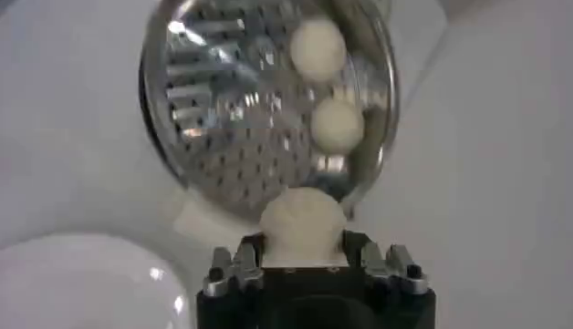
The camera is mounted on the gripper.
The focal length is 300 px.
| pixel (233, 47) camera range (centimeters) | 35.0 |
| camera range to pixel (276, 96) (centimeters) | 37.5 |
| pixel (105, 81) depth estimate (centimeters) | 41.6 |
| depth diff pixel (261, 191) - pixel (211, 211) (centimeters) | -11.5 |
